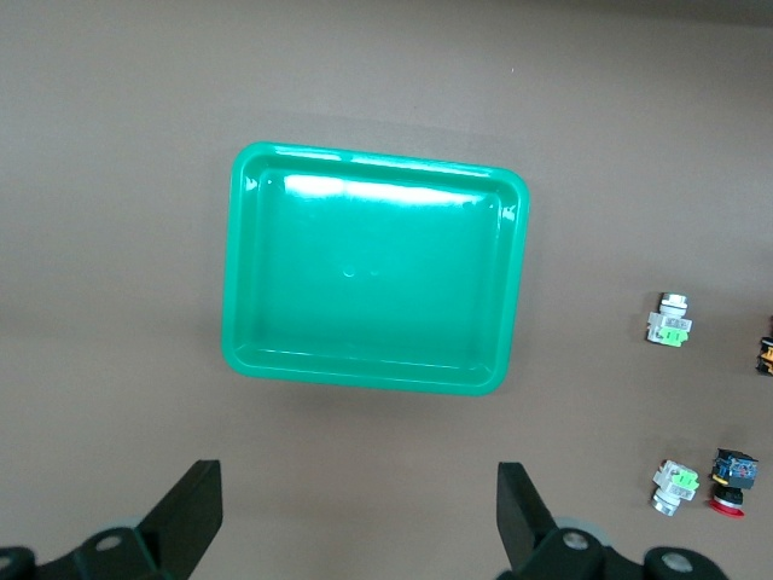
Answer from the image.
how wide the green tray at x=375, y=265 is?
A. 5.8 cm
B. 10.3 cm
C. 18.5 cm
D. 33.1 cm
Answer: D
